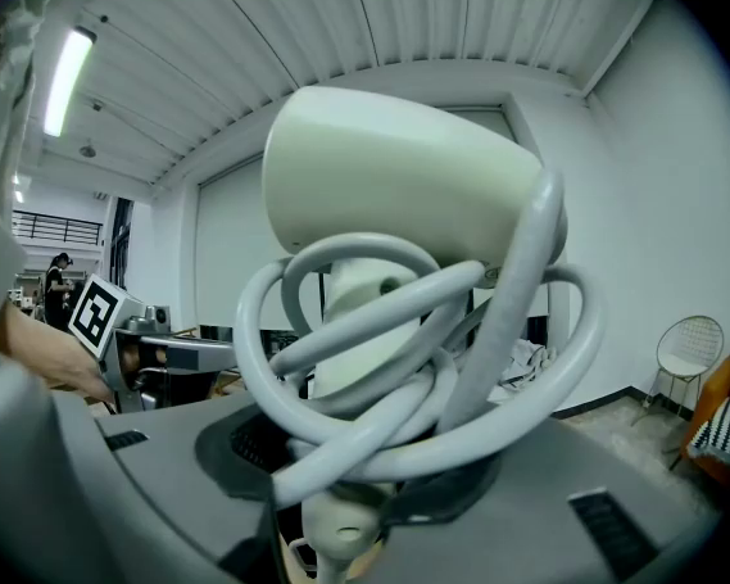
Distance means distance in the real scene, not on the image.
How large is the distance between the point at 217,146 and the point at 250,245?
3.910 ft

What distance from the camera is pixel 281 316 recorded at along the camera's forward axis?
159.7 cm

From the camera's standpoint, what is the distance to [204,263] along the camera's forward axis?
1.79m

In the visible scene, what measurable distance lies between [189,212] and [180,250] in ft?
1.66

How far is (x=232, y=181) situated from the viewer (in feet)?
5.51

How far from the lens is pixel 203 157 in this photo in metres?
1.45

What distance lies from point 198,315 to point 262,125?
2.20 m

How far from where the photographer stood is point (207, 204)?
5.823ft

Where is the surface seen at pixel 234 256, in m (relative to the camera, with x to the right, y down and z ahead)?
(-1.306, -0.355, 1.681)

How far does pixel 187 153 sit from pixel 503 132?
335.6 cm

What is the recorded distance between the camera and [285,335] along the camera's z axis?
1621 millimetres

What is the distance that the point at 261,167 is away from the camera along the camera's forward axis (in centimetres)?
160.0

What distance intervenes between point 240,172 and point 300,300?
1.60 meters

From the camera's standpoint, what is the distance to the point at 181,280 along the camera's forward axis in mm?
1669

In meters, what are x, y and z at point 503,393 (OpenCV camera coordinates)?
(0.921, 0.668, 1.082)

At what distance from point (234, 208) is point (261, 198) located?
1.242 feet

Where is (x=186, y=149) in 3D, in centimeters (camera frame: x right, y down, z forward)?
(-208.2, -169.4, 141.1)

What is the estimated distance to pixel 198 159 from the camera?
1.45 m
